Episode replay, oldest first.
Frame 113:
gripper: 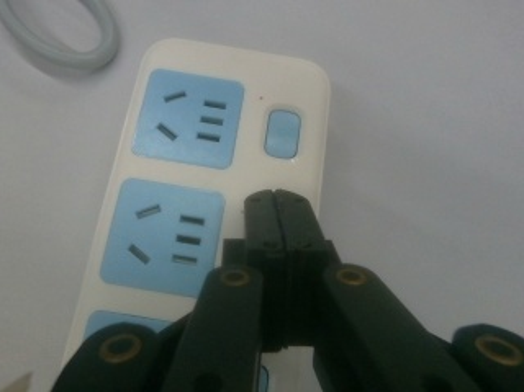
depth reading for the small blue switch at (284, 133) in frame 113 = 12.6 cm.
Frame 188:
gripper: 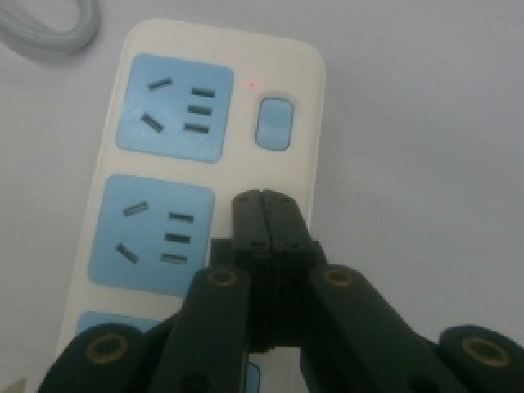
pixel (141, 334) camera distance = 5.8 cm.
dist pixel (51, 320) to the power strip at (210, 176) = 8.2 cm.
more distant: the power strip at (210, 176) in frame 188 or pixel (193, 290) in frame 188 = The power strip at (210, 176) in frame 188.
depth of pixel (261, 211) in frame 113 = 8.9 cm.
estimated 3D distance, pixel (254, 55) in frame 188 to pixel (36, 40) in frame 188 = 9.3 cm.
